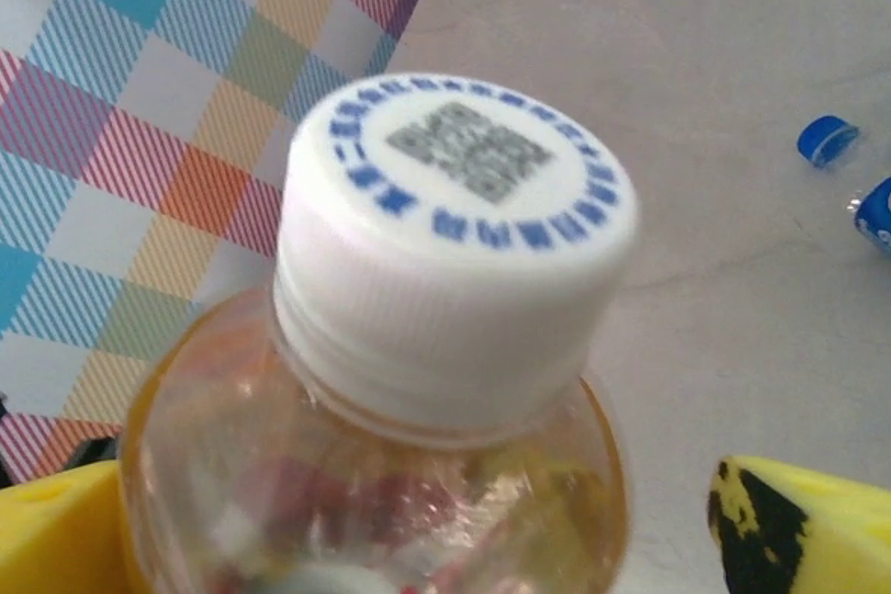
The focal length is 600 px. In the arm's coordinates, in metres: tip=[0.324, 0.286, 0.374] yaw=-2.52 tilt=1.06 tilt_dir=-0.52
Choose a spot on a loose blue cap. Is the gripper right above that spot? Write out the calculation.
Loose blue cap: at (826, 139)
Spot straight below the gripper: (787, 535)
Gap right in the image ~ 0.084 m
Gap up in the image ~ 0.226 m
Image right, in the arm's axes = (cos(yaw), sin(yaw)) = (cos(-2.52), sin(-2.52)) = (-0.813, -0.582)
Image up, in the arm's axes = (-sin(yaw), cos(yaw)) = (0.582, -0.813)
Move = gap right * image right + gap up * image up = 0.084 * (-0.813, -0.582) + 0.226 * (0.582, -0.813) = (0.063, -0.233) m
Goal = tip + move = (0.324, 0.286) + (0.063, -0.233) = (0.387, 0.053) m
Length of the move = sqrt(0.063**2 + (-0.233)**2) = 0.241 m
Lined up (within 0.02 m)? 0.241 >= 0.02, so no
